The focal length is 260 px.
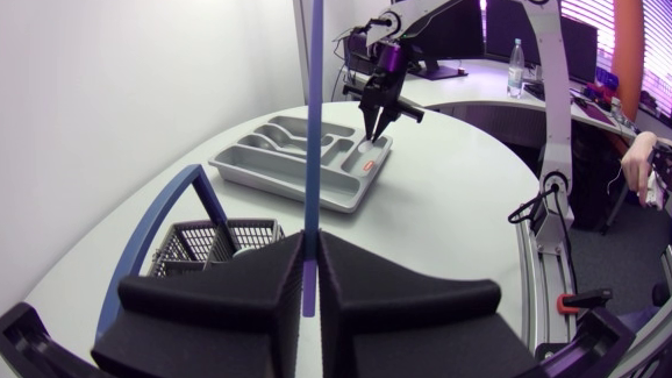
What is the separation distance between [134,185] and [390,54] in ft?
2.36

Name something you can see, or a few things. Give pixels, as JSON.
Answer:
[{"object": "long thin blue utensil", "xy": [313, 122]}, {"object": "basket", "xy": [212, 241]}]

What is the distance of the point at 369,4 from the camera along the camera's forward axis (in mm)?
1747

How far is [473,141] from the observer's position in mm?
674

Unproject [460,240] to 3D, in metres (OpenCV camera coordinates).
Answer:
(0.212, 0.088, 0.406)

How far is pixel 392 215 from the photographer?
46.7 centimetres

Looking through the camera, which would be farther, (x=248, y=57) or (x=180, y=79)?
(x=248, y=57)

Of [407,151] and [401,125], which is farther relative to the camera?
[401,125]

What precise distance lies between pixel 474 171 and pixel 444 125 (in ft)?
0.85

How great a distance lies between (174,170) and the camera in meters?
0.64

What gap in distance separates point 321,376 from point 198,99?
0.82m

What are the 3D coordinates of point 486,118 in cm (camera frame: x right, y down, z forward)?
(127.0, -56.3, 188.8)

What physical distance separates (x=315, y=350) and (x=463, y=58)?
60.34 inches

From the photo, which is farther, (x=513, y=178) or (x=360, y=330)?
(x=513, y=178)

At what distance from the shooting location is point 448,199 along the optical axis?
49.1 centimetres

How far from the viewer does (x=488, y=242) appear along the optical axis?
1.290 ft

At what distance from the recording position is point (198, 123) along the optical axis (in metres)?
0.76

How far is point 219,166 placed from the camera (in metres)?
0.54
